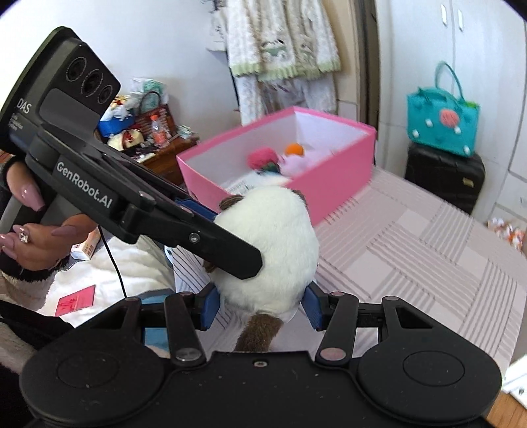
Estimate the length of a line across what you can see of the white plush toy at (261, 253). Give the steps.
Physical size ≈ 7.4 cm
Edge pixels: (243, 196), (283, 322)
Size in pixels = √((283 − 243)² + (322 − 196)²) = 132 px
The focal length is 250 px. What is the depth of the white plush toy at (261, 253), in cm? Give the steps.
Distance from the camera = focal length × physical size / size in pixels = 250 × 7.4 / 132 = 14.0 cm
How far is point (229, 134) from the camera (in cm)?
42.3
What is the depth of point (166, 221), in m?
0.10
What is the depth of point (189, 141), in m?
1.14
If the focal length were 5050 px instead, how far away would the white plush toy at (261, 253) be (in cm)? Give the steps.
Distance from the camera = focal length × physical size / size in pixels = 5050 × 7.4 / 132 = 283.1 cm
